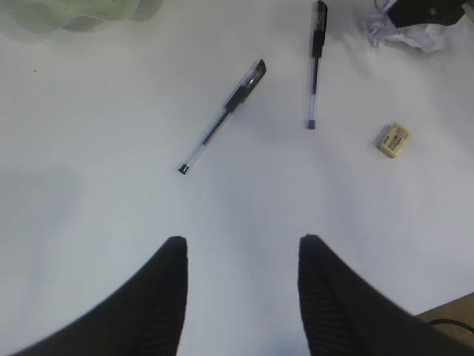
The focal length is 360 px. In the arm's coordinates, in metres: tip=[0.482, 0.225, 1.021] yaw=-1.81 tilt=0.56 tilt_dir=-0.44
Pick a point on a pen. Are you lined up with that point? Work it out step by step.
Pen: pixel (250, 81)
Where the gripper would land: (208, 240)
Offset right in the image ≈ 0.041 m
Offset up in the image ≈ 0.167 m
Image right, in the arm's axes = (cos(yaw), sin(yaw)) = (cos(-1.81), sin(-1.81)) = (-0.237, -0.972)
Image up, in the arm's axes = (-sin(yaw), cos(yaw)) = (0.972, -0.237)
Move = offset right * image right + offset up * image up = 0.041 * (-0.237, -0.972) + 0.167 * (0.972, -0.237) = (0.153, -0.079) m
Target = tip + move = (0.482, 0.225) + (0.153, -0.079) = (0.635, 0.146) m
Distance to move = sqrt(0.153^2 + (-0.079)^2) = 0.172 m
Lined up (within 0.02 m)? 0.172 >= 0.02, so no
